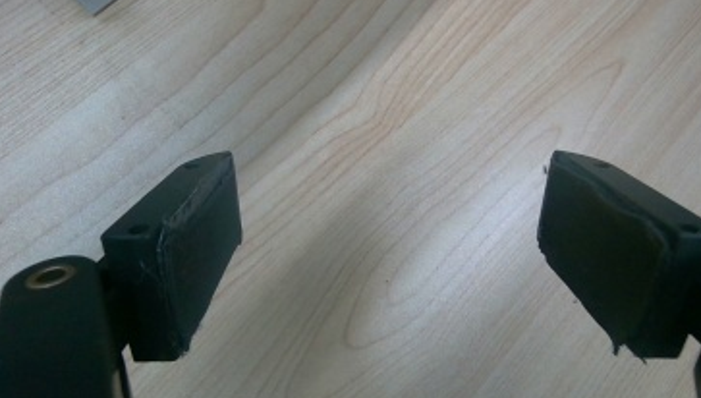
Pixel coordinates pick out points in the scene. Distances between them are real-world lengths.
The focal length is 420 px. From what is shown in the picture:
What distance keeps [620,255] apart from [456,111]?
0.106 metres

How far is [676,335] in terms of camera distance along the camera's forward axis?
7.2cm

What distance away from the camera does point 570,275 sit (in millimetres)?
93

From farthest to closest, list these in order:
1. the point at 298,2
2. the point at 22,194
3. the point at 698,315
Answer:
the point at 298,2, the point at 22,194, the point at 698,315

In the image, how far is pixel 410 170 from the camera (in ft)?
0.540

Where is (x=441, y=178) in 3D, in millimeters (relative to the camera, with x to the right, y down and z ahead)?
(36, -8, 166)

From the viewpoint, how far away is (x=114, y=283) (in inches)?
2.82

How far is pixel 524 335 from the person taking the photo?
161 mm

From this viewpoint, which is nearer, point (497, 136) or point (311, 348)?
point (311, 348)

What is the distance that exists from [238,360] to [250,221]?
48mm

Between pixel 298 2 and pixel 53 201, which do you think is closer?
pixel 53 201

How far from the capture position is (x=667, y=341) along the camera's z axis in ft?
0.239

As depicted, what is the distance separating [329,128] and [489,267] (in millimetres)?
83

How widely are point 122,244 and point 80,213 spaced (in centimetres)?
9.6

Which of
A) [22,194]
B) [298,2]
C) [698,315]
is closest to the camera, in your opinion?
[698,315]

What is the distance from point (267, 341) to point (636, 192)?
0.395ft

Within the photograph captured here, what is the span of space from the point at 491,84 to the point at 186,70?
12.3cm

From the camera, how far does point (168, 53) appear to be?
0.159m

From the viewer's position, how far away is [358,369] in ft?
0.495

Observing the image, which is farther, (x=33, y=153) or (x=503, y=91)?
(x=503, y=91)

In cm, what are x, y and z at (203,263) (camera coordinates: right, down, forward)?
(-3.0, 1.3, 8.6)

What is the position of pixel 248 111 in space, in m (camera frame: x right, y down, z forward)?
(-0.039, -0.033, 0.160)

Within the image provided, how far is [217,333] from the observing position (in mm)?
147
